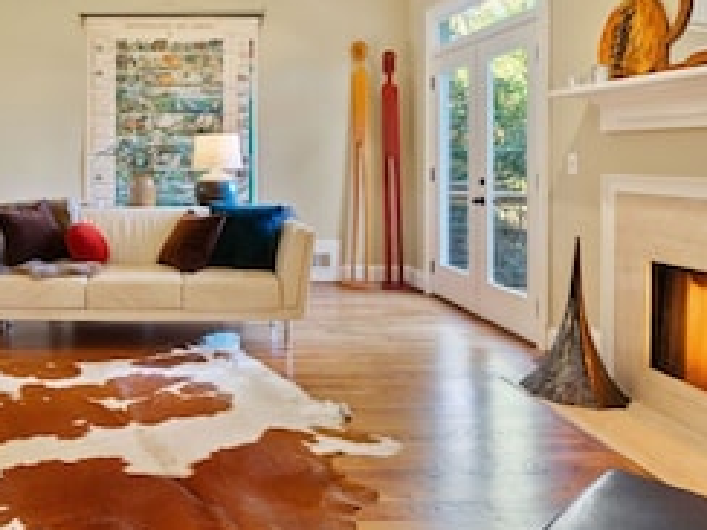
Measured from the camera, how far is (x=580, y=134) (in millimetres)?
3737

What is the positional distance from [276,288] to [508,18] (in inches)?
90.1

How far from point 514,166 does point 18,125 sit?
12.9ft

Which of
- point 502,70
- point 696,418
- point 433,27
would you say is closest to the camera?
point 696,418

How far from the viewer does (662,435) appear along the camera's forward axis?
10.7 feet

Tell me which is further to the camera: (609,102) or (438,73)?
(438,73)

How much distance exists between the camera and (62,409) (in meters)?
2.86

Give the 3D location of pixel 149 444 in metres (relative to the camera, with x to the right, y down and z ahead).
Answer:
(-0.84, 0.69, 2.63)

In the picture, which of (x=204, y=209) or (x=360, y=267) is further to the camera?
(x=360, y=267)

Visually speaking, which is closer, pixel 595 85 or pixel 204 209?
pixel 595 85

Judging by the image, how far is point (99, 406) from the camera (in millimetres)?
2938

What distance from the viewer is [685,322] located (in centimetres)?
332

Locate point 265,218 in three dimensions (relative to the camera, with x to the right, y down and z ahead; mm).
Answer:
(-603, -307, 4159)

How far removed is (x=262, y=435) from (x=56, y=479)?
0.85 meters

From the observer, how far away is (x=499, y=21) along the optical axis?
452 centimetres

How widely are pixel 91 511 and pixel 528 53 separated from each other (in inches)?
137

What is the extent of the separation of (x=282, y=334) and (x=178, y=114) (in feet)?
7.90

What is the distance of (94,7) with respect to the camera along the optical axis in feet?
16.7

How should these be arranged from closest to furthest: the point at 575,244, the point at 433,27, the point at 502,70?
the point at 575,244 → the point at 502,70 → the point at 433,27

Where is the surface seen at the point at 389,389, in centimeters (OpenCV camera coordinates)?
(10, 57, 355)

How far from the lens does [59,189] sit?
17.5 ft

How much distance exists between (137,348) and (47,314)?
0.57 meters

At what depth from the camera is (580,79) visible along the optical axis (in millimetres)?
3666
